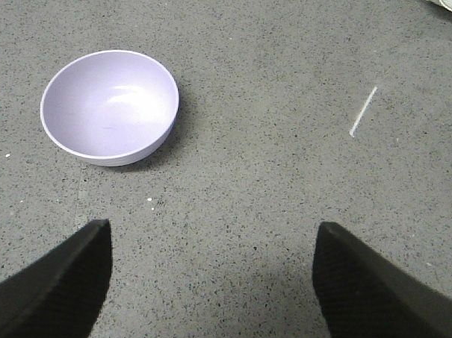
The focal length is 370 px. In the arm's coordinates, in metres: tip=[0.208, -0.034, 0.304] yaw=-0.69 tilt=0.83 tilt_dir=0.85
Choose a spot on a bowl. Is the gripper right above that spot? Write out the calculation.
Bowl: at (110, 107)
Going straight down, the gripper lands at: (199, 305)
Gap right in the picture: about -0.105 m
Gap up in the picture: about 0.205 m
Picture right, in the arm's axes = (cos(yaw), sin(yaw)) = (cos(-0.69), sin(-0.69)) = (0.771, -0.637)
Picture up, in the arm's axes = (-sin(yaw), cos(yaw)) = (0.637, 0.771)
Move = gap right * picture right + gap up * picture up = -0.105 * (0.771, -0.637) + 0.205 * (0.637, 0.771) = (0.050, 0.225) m
New position = tip + move = (0.208, -0.034) + (0.050, 0.225) = (0.258, 0.191) m
Length of the move = sqrt(0.050^2 + 0.225^2) = 0.230 m
Lined up (within 0.02 m)? 0.230 >= 0.02, so no
